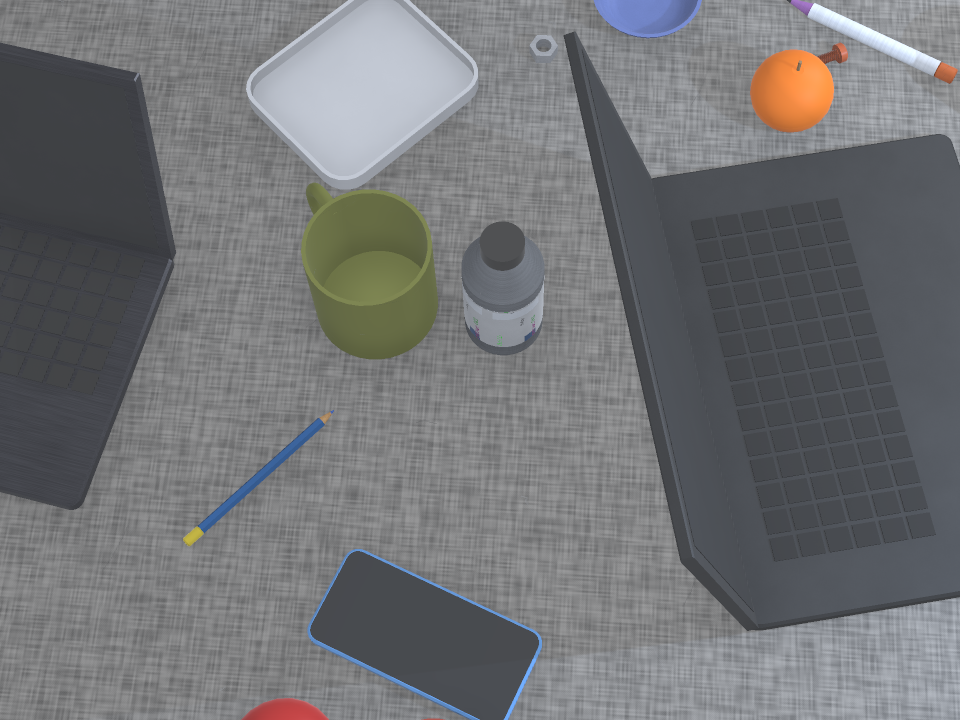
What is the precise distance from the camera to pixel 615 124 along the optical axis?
1045mm

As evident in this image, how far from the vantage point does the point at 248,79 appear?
3.968 feet

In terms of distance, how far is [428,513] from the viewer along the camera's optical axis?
3.551 feet

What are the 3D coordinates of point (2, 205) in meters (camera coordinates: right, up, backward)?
(-0.352, 0.114, -1.153)

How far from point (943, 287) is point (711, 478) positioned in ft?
0.84

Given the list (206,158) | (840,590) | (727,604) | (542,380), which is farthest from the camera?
(206,158)

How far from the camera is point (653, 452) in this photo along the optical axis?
3.598 ft

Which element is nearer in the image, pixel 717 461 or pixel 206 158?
pixel 717 461

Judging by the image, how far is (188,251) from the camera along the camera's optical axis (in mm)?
1168

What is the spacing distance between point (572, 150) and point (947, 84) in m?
0.30

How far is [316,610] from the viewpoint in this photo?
41.34 inches

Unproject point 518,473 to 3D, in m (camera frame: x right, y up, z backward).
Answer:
(0.027, -0.079, -1.093)

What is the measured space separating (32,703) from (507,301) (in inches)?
16.26

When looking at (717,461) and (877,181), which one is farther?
(877,181)

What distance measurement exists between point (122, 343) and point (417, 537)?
258 mm

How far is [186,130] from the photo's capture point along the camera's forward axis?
1.21 metres

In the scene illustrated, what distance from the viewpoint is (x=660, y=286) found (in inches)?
40.71

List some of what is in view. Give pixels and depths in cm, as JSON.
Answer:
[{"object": "tray", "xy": [362, 88], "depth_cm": 121.8}, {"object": "pencil", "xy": [256, 480], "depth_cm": 108.7}]
